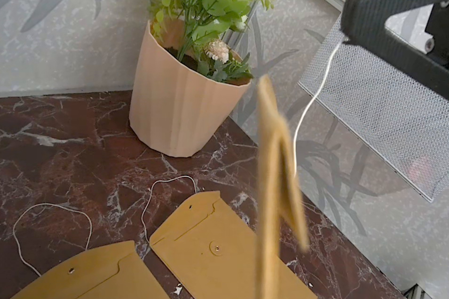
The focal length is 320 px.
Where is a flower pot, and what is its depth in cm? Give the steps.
Pixel: (180, 105)
Endpoints: (135, 77), (220, 125)
Apparent size = sqrt((220 - 135)^2 + (125 - 77)^2) = 98 px
Real size ≈ 16.3 cm
Distance from the camera = focal length * real size / apparent size = 320 * 16.3 / 98 = 53.2 cm
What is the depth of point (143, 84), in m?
0.54
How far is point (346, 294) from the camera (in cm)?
58.9
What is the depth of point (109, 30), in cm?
60.9
